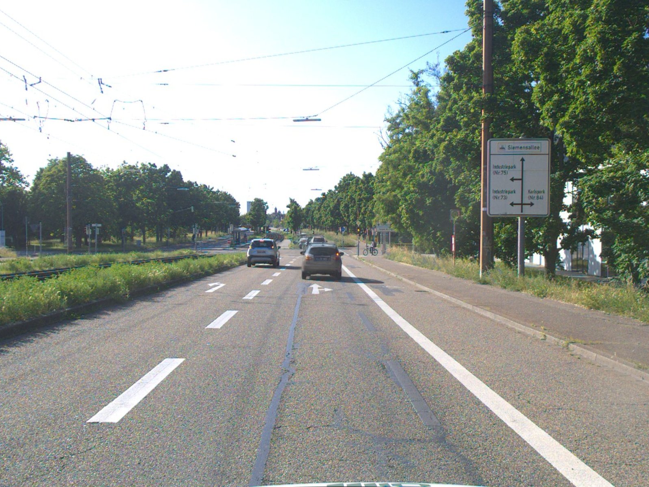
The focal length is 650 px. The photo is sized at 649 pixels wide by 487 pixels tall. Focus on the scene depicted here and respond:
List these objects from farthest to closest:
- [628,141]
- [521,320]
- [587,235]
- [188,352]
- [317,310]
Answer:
[587,235] > [628,141] > [317,310] > [521,320] > [188,352]

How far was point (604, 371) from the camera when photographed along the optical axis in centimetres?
787

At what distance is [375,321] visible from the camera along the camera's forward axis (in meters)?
12.6

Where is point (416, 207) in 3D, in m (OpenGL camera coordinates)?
(5.57, 2.05, -39.58)

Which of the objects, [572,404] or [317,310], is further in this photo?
[317,310]

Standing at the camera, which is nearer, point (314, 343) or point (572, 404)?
point (572, 404)

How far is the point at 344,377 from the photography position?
730 centimetres

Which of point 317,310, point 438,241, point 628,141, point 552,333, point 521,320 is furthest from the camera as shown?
point 438,241

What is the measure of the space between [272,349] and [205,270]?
20.3 meters

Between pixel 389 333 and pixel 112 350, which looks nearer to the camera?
pixel 112 350

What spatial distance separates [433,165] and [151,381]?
108 feet

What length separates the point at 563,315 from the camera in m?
13.4

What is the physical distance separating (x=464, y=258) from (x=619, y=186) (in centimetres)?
1259

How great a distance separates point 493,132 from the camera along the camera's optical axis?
25.6 meters

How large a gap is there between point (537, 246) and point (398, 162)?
1923 centimetres

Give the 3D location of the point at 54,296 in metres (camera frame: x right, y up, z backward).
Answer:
(-5.05, -0.95, -12.42)

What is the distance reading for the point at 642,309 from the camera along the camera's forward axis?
1323 cm

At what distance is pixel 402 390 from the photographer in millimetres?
6672

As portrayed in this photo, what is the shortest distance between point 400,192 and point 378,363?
3583 centimetres

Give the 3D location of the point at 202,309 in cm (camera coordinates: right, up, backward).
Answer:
(-269, -137, -1451)

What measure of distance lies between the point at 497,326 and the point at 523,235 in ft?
50.6

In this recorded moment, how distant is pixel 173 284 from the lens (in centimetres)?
2178

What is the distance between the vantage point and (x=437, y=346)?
31.2 feet
